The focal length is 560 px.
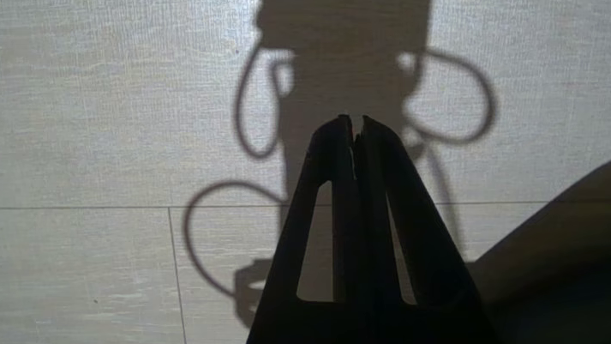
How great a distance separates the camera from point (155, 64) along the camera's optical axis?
442mm

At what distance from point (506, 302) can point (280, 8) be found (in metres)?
0.33

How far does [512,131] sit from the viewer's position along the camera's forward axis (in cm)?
45.6

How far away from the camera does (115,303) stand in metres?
0.53

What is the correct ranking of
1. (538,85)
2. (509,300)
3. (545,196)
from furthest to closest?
(509,300) → (545,196) → (538,85)

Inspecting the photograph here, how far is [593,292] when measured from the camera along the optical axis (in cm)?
47.3

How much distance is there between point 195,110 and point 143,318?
216 mm

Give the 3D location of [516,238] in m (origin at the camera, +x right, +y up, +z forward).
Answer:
(0.185, -0.058, 0.490)

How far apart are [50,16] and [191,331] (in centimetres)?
30.9

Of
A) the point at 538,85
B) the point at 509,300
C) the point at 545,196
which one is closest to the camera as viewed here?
the point at 538,85

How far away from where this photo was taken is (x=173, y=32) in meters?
0.43

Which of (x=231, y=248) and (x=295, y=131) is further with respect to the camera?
(x=231, y=248)

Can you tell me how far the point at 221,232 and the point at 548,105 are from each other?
0.29 m

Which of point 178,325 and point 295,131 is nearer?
point 295,131

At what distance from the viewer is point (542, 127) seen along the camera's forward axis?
454 millimetres

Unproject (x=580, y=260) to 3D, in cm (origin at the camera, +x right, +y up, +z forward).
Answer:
(24.5, -7.9, 49.6)

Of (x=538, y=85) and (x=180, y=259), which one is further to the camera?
(x=180, y=259)

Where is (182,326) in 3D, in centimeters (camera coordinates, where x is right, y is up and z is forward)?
(-11.8, -14.8, 53.6)

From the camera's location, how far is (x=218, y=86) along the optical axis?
44.7 centimetres

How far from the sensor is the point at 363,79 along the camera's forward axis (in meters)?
0.44

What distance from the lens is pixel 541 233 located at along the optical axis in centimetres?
48.8

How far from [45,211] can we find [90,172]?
60 mm

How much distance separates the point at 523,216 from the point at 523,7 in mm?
177
